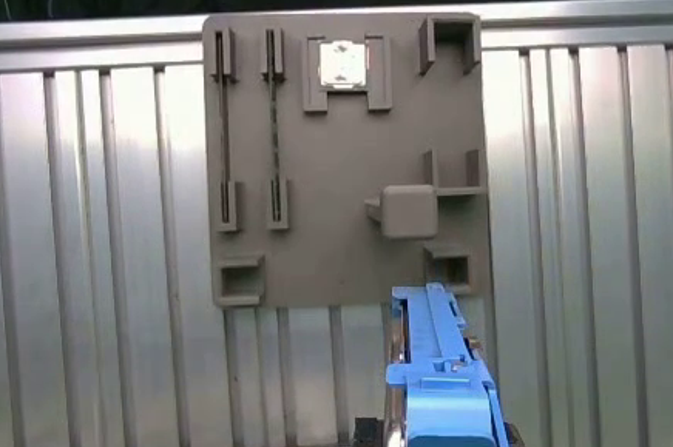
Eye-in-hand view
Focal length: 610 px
Operator: I need the actual distance from the grey slotted holder plate at (343, 168) to the disk at (437, 384), not the on-screen one. Report lengths in mm.
Robot: 343
Operator: Please work out how wide the grey slotted holder plate is. Report lengths in mm.
Robot: 203
Operator: Tell me which of the grey slotted holder plate and the disk is more distant from the lens.
Robot: grey slotted holder plate
